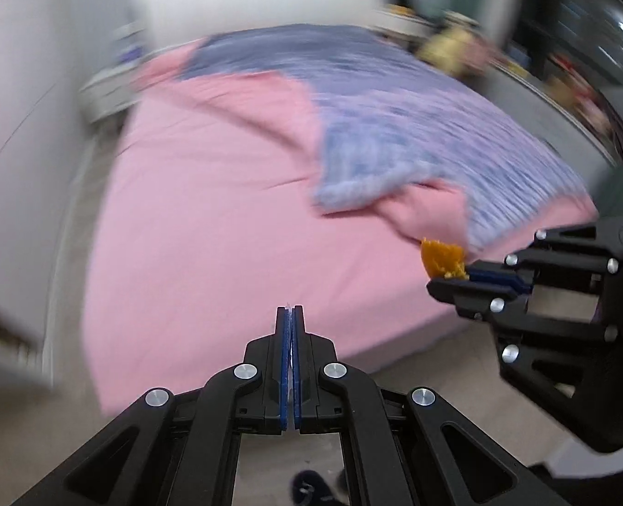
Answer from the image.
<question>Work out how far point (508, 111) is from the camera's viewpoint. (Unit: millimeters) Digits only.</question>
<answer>1741</answer>
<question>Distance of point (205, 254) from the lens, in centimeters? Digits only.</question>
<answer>53.8</answer>
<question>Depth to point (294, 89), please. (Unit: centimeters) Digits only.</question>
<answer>92.1</answer>
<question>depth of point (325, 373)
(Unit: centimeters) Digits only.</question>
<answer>7.9</answer>
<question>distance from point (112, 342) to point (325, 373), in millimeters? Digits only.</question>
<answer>505</answer>
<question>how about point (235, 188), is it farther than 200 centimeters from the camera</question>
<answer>no</answer>
